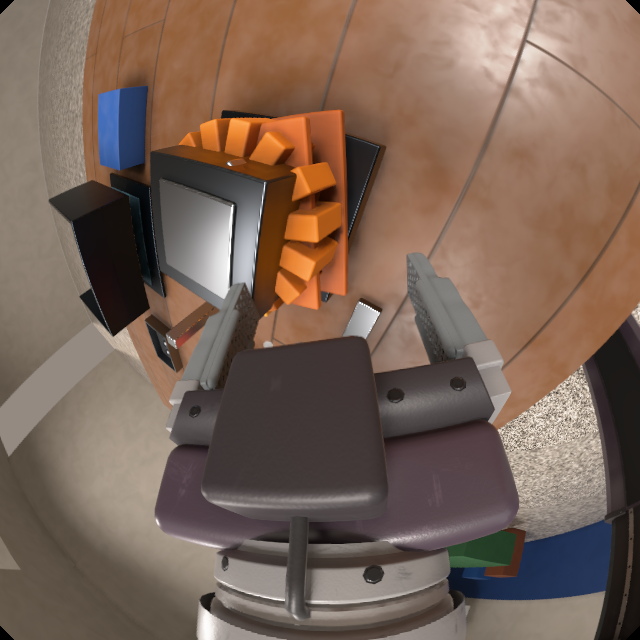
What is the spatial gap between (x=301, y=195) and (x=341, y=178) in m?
0.050

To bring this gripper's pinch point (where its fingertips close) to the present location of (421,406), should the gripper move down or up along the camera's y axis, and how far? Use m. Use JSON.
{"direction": "down", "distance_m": 0.042}

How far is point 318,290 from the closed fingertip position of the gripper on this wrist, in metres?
0.043

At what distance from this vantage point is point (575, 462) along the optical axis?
1.160 m

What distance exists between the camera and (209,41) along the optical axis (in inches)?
6.40

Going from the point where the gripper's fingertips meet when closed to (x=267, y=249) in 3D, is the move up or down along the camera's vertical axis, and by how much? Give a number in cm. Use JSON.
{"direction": "up", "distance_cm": 2.3}

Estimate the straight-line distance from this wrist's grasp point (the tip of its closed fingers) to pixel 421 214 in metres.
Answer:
0.120

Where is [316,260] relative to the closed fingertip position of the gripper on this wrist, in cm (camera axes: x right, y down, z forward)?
(-0.7, -1.9, 1.3)

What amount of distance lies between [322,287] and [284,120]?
0.480 ft

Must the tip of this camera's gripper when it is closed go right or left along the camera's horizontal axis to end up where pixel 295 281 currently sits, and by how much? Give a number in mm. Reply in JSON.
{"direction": "left", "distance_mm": 22}

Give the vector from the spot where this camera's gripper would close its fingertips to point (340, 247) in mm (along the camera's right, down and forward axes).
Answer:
(12, -38, 52)

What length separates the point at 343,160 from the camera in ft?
0.547

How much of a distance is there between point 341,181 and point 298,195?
51mm

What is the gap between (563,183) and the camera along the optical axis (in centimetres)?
12.7

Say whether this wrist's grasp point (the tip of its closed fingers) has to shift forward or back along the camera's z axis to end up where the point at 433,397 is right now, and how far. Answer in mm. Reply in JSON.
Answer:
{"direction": "back", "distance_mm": 94}

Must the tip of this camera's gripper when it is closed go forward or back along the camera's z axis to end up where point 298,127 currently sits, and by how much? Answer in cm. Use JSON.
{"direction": "back", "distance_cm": 2.8}

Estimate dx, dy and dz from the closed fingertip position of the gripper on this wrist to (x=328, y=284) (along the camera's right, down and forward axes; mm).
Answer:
(3, -12, 79)

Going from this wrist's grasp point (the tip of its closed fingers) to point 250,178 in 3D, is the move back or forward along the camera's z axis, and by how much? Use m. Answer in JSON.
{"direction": "back", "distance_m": 0.038}

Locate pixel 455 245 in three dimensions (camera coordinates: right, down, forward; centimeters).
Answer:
(11.9, -6.5, 20.7)

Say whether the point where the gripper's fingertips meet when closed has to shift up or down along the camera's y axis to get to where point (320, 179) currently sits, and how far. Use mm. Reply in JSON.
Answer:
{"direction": "up", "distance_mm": 68}
